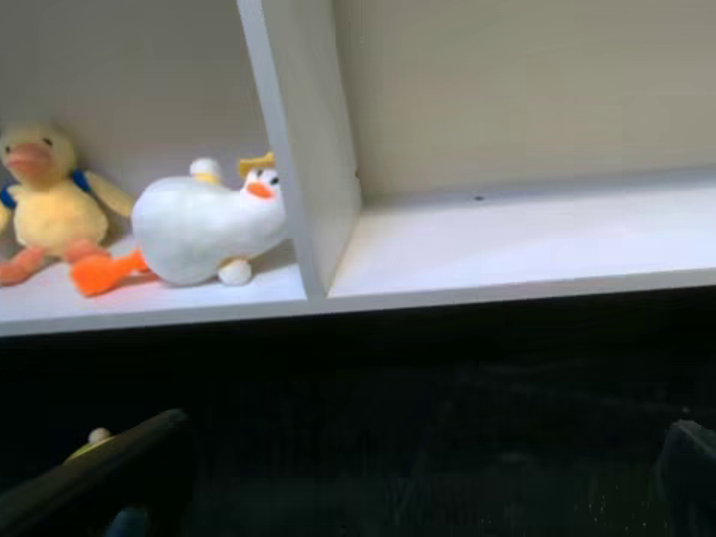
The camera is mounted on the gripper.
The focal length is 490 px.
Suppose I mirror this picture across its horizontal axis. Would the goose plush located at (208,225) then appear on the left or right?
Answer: left
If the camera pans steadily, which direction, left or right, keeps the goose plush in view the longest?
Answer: left
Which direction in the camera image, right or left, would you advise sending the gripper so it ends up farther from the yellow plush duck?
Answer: right
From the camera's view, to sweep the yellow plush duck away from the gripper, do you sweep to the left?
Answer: yes
